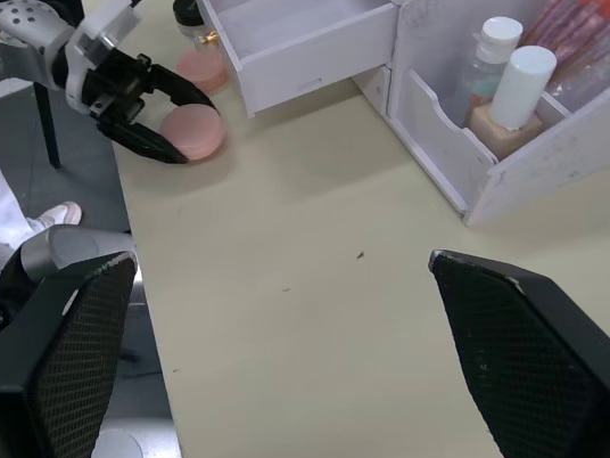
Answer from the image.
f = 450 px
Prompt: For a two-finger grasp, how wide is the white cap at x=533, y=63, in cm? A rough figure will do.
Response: About 2 centimeters, judging by the image.

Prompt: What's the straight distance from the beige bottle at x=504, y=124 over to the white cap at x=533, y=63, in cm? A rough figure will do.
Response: Around 4 centimeters.

